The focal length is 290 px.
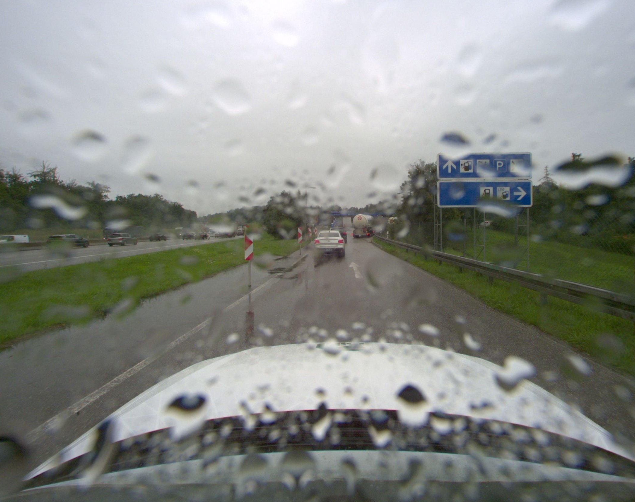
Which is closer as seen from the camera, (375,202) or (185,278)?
(185,278)

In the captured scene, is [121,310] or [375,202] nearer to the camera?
[121,310]

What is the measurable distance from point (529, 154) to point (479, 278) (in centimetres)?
892

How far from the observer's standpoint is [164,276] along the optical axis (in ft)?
33.6

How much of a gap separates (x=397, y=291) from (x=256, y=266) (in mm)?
4047

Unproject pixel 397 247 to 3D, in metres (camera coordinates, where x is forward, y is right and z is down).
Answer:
(20.42, 5.77, -0.26)

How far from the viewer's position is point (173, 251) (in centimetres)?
2015

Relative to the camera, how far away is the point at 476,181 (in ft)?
43.4

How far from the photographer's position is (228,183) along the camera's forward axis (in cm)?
836

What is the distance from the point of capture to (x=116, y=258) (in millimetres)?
14952

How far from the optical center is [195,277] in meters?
10.1

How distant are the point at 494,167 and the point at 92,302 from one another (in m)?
15.5

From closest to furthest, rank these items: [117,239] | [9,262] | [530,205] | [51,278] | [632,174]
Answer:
[9,262]
[51,278]
[530,205]
[117,239]
[632,174]

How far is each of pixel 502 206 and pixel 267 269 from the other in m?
11.5

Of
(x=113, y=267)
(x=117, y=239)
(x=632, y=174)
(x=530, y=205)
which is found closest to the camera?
(x=113, y=267)

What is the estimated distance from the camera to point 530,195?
513 inches

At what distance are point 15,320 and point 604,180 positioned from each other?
10486cm

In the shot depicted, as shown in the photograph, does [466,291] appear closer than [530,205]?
Yes

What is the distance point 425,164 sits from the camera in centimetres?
1357

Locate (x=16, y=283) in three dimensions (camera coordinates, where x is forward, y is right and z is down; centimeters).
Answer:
(875, -827, 85)

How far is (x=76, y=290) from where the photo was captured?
8691 millimetres

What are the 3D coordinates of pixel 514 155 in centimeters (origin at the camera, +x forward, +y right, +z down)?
(1294, 931, -443)

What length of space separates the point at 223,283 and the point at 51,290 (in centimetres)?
459
